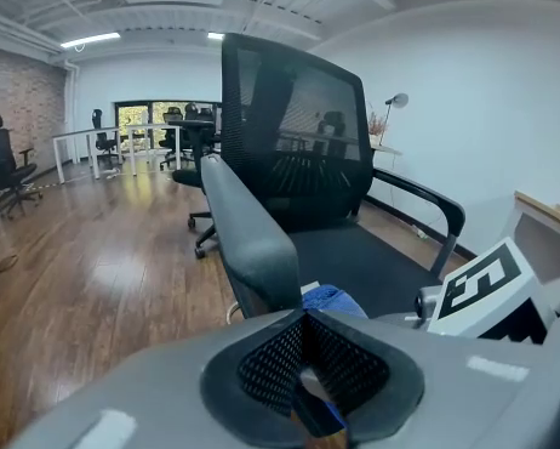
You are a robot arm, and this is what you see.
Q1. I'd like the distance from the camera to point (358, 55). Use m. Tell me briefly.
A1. The camera is 2.0 m from point (358, 55).

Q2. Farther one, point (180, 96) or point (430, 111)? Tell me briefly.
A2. Point (180, 96), I'd say.

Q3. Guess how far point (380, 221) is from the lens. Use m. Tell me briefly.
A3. 1.8 m from the camera.

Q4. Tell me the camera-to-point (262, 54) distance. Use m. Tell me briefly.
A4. It's about 0.4 m away.

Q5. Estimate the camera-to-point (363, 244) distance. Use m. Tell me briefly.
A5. Maybe 0.5 m.

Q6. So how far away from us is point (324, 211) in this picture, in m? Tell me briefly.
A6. 0.6 m, roughly.

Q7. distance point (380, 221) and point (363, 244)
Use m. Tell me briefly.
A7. Roughly 1.5 m in a straight line.

